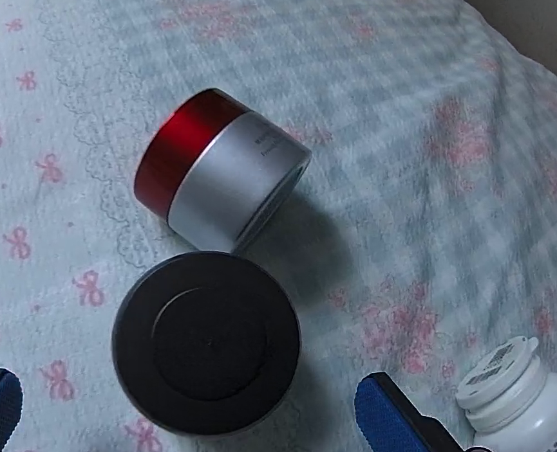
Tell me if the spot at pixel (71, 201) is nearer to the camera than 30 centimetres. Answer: yes
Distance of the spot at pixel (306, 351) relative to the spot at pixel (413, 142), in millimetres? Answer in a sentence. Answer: The spot at pixel (306, 351) lies at a distance from the spot at pixel (413, 142) of about 114 millimetres.
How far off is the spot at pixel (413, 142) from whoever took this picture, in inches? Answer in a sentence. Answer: Along the camera's viewing axis, the spot at pixel (413, 142) is 7.4 inches out.
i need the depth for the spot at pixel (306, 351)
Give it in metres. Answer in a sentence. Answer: The depth of the spot at pixel (306, 351) is 0.144 metres.
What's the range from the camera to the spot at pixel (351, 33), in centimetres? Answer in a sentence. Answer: From the lens, the spot at pixel (351, 33) is about 22.4 centimetres away.
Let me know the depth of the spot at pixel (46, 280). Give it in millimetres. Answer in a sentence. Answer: The range from the camera to the spot at pixel (46, 280) is 134 millimetres.
